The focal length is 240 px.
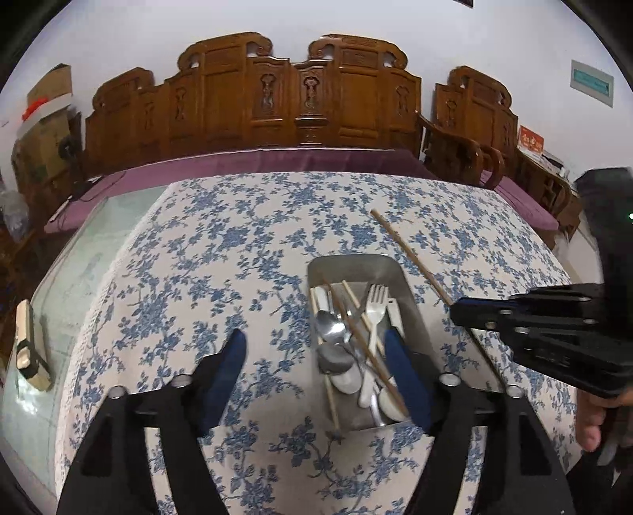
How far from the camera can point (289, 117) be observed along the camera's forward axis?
41.11 inches

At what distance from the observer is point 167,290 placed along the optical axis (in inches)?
12.64

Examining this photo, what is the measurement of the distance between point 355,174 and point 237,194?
0.314 metres

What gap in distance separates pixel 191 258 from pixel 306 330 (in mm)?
232

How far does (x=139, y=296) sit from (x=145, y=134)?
1265 millimetres

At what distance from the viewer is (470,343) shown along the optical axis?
27.7cm

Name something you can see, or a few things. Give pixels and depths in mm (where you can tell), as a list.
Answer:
- carved wooden bench (257, 99): 980 mm
- metal tray (358, 267): 325 mm
- table (237, 237): 410 mm
- white fork (375, 303): 297 mm
- small cream box (30, 344)

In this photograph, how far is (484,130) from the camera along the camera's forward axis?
106.0 centimetres

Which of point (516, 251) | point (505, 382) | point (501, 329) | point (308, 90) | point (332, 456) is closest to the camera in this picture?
point (501, 329)

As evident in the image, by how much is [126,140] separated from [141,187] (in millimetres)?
550

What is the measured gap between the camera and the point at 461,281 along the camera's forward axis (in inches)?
14.11

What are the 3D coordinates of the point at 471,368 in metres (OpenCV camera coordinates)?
(0.202, 0.128, 0.251)

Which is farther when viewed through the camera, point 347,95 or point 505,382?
point 347,95

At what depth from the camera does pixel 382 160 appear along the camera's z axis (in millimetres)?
1015

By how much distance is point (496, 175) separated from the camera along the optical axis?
69.8 cm

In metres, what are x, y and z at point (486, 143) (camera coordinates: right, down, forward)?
(1.077, -0.795, 1.103)

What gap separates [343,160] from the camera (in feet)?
3.221

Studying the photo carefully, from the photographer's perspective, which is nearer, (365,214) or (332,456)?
(332,456)
